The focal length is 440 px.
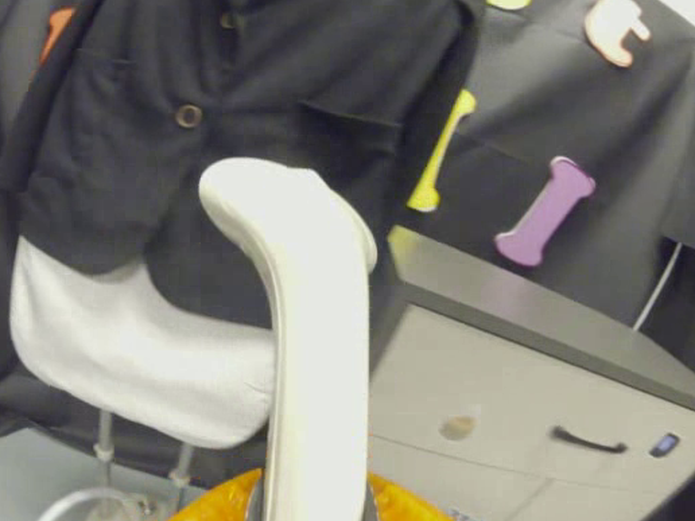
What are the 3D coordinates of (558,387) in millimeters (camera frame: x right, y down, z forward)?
(204, 131, 371)

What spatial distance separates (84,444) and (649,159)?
1.77 metres

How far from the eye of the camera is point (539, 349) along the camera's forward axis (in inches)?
14.16

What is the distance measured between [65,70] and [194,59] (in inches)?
6.68

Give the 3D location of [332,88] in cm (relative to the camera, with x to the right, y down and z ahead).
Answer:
(-1.2, -18.7, 38.6)

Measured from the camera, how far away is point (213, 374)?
0.43m

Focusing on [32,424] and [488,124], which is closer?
[488,124]

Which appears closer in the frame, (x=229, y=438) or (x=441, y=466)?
(x=441, y=466)

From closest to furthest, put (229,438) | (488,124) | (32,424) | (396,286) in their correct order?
1. (396,286)
2. (229,438)
3. (488,124)
4. (32,424)

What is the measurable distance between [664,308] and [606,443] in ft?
2.27

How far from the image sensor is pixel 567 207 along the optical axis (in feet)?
3.05

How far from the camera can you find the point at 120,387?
442 millimetres

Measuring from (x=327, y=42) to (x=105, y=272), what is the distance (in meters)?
0.34

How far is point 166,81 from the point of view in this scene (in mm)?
370

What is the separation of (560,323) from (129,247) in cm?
44.9

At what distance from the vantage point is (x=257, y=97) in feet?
1.25

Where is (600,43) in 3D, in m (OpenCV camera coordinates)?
(0.595, -0.608, 0.788)

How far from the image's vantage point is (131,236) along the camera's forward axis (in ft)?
1.28

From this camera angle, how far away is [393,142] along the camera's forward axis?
1.311ft

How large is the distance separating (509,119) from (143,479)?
127.9 centimetres

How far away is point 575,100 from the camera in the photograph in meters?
0.84

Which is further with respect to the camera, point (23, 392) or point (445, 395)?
point (23, 392)

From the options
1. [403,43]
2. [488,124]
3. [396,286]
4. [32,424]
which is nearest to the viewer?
[396,286]
